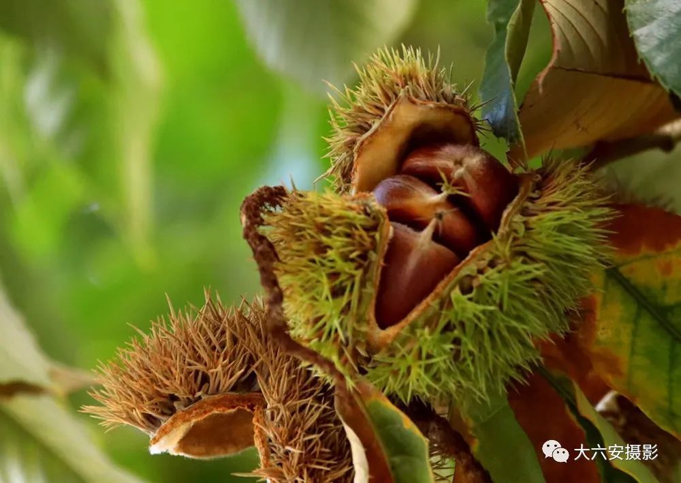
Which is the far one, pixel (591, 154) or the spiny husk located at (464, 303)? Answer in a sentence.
That's pixel (591, 154).

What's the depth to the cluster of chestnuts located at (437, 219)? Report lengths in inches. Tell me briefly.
8.9 inches, roughly.

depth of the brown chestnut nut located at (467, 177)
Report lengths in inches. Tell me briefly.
About 9.0 inches.

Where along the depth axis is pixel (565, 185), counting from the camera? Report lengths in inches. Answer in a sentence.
It's about 9.2 inches away.

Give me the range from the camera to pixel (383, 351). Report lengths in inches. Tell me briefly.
Around 8.7 inches.

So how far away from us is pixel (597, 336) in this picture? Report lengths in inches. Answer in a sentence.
Pixel (597, 336) sits about 9.8 inches away.

